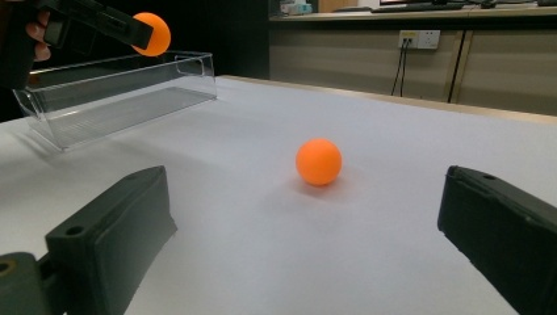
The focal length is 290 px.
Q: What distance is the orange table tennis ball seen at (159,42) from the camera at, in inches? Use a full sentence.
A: Relative to the camera, the orange table tennis ball seen at (159,42) sits at a depth of 10.8 inches.
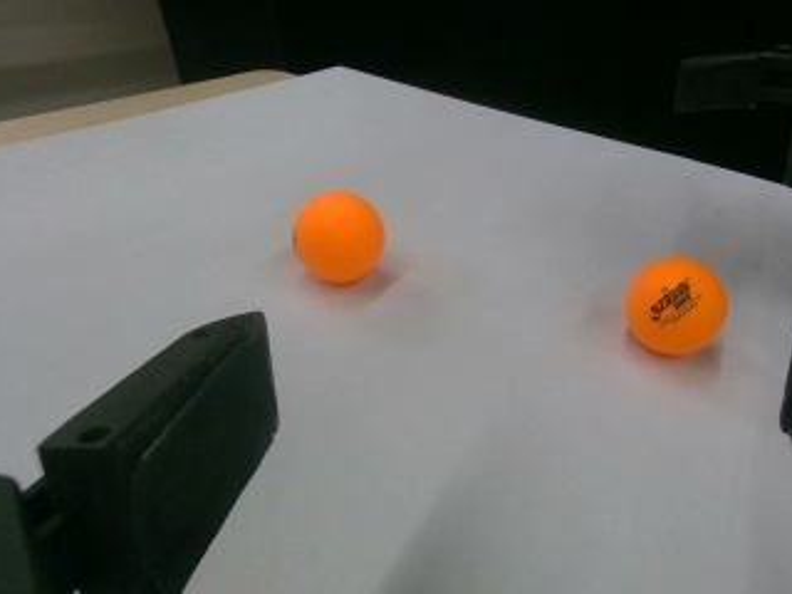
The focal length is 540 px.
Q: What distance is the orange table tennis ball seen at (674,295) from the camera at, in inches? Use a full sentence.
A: Relative to the camera, the orange table tennis ball seen at (674,295) sits at a depth of 8.1 inches.
